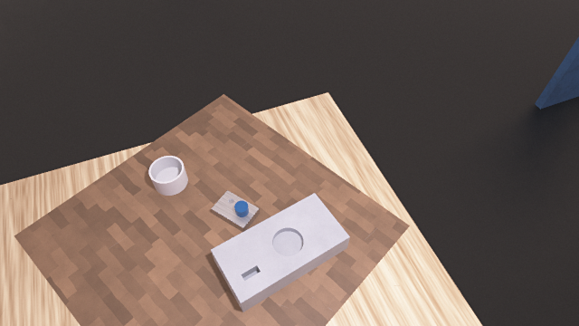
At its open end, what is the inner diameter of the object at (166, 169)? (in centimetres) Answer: 4.8 cm
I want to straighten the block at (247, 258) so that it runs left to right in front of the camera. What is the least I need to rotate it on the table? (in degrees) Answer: 32°
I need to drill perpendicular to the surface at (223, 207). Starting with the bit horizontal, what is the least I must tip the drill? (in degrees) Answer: 90°
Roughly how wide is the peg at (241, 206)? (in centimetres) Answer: 2.0 cm
